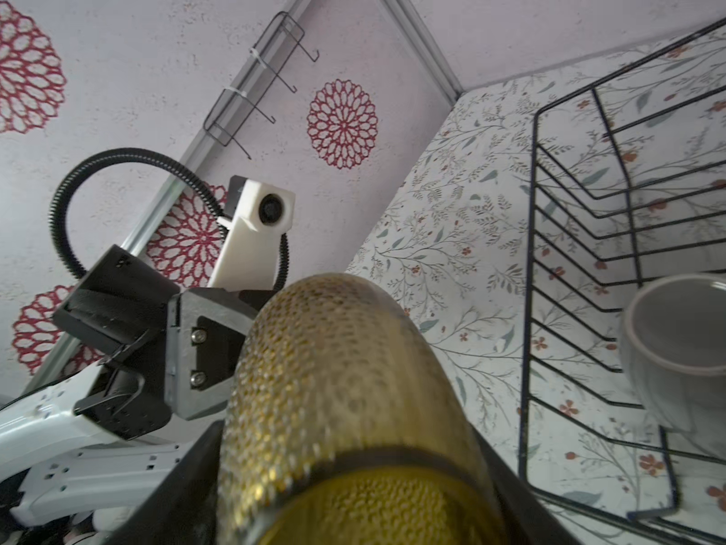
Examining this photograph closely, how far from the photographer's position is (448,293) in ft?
1.480

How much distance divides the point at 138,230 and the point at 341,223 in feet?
1.355

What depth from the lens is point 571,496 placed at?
263 mm

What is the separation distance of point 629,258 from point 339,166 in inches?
20.92

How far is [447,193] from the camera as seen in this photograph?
56.3 cm

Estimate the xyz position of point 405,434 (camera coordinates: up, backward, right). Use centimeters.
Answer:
(-3.0, -6.2, 0.8)

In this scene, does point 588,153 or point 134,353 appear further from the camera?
point 588,153

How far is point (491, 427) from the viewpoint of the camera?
32.9 centimetres

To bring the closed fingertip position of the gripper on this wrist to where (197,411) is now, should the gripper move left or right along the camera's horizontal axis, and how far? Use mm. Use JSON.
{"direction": "left", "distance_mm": 80}

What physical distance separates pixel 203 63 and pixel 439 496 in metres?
0.664

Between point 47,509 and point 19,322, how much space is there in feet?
1.133

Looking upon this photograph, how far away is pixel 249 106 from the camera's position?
551mm

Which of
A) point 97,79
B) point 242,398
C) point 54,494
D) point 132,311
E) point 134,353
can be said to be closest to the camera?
point 242,398

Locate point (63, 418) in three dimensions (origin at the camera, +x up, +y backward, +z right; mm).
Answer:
(-121, -256, -267)

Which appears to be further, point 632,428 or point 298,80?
point 298,80

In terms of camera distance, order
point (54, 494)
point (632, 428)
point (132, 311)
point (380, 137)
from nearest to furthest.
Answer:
point (132, 311), point (632, 428), point (54, 494), point (380, 137)

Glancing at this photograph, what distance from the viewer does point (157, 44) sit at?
1.563 feet

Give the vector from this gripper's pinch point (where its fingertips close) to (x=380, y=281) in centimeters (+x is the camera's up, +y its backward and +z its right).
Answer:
(3.3, -47.7, 3.9)

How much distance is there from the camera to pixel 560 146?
17.29 inches

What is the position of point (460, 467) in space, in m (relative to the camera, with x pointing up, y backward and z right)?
(-0.037, -0.065, 0.020)

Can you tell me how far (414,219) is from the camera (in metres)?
0.594

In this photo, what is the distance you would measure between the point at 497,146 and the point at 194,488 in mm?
589

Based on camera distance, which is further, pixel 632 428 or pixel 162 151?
pixel 162 151

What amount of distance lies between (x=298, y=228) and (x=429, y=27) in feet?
1.613

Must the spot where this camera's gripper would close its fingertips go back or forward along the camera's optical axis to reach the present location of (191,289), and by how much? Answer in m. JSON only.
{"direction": "forward", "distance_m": 0.070}

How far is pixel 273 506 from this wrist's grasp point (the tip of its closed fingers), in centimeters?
4.1

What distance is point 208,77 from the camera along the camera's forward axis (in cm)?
52.1
